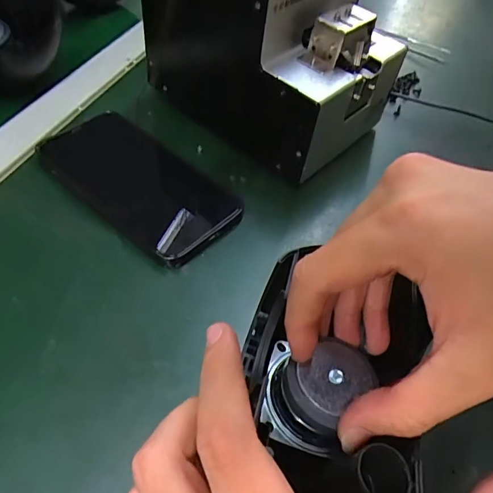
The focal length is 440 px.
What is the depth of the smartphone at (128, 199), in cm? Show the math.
Opposite edges: (62, 133), (213, 241)
Real size parallel to the image plane ≈ 14.1 cm
Size in pixels = sqrt((213 - 62)^2 + (241 - 133)^2) = 186 px
Distance = focal length * real size / size in pixels = 440 * 14.1 / 186 = 33.4 cm
